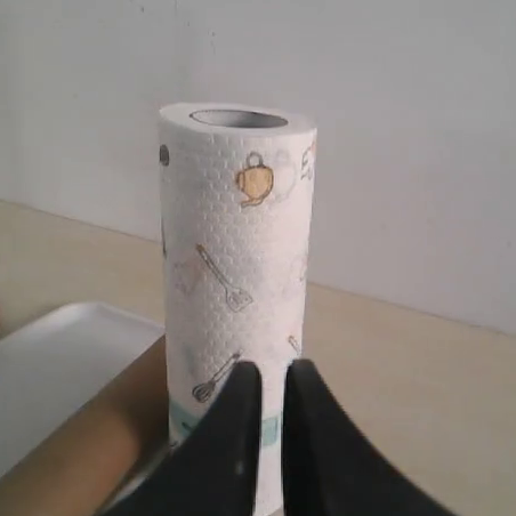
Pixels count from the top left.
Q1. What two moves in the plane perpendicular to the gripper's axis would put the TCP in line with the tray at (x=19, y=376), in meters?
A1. Go 0.203m left and 0.181m down.

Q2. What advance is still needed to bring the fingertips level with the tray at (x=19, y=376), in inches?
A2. Something like 11.4in.

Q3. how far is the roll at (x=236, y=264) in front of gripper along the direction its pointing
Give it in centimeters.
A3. 15.9cm.

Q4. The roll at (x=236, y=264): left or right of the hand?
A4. Left, I think.

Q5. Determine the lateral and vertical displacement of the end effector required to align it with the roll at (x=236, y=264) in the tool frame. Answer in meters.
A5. It's 0.019m left and 0.033m down.

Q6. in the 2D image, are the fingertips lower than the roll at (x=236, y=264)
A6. Yes.

